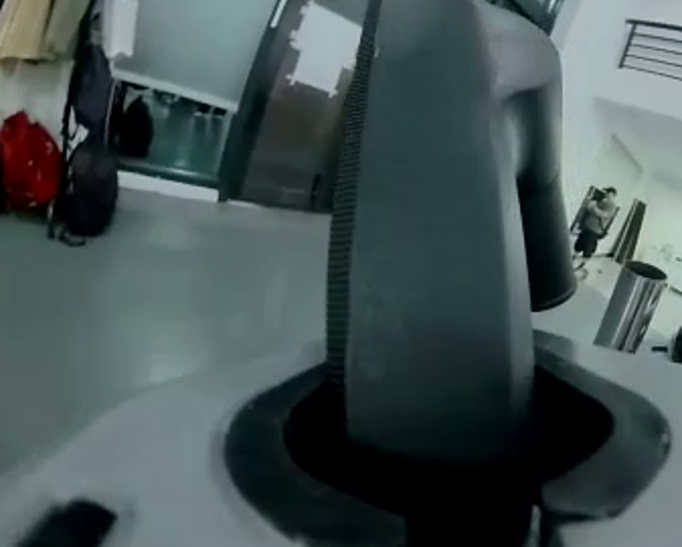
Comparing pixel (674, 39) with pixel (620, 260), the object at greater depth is pixel (620, 260).
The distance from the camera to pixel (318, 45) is 178 centimeters.
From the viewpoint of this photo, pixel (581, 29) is 187 centimeters away.
